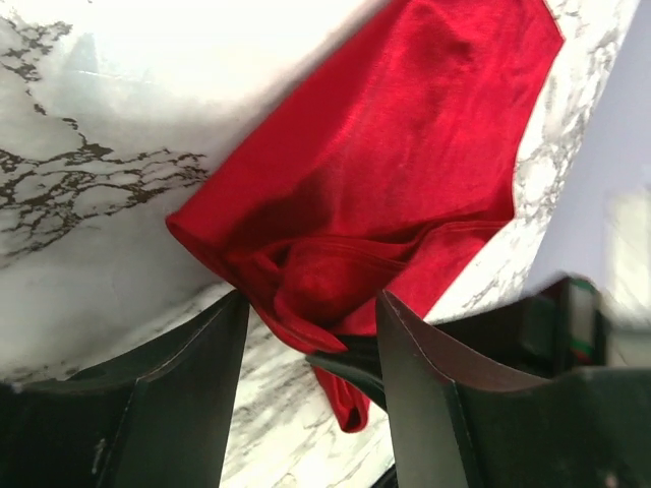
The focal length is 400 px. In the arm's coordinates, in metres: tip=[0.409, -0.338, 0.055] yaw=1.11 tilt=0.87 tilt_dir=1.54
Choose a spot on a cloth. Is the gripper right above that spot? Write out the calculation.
Cloth: pixel (369, 187)
Going straight down, the gripper lands at: (270, 274)
Error right in the image ≈ 0.069 m
Error up in the image ≈ 0.016 m
Image right, in the arm's axes = (cos(yaw), sin(yaw)) = (cos(1.11), sin(1.11)) = (0.445, 0.896)
Image up, in the arm's axes = (-sin(yaw), cos(yaw)) = (-0.896, 0.445)
Move = error right × image right + error up × image up = 0.069 × (0.445, 0.896) + 0.016 × (-0.896, 0.445) = (0.016, 0.069) m
Goal = tip + move = (0.409, -0.338) + (0.016, 0.069) = (0.425, -0.269) m
Length of the move = √(0.016² + 0.069²) = 0.071 m
Lined up (within 0.02 m)? 0.071 ≥ 0.02, so no
